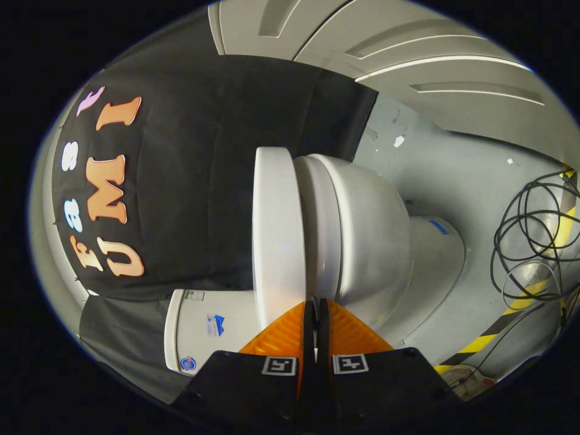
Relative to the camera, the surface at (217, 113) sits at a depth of 81 centimetres.
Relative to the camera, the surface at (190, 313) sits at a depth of 50 centimetres.
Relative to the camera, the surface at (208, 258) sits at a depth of 123 centimetres.
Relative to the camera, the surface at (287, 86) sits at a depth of 82 centimetres.
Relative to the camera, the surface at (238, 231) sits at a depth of 121 centimetres.
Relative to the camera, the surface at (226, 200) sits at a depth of 108 centimetres.
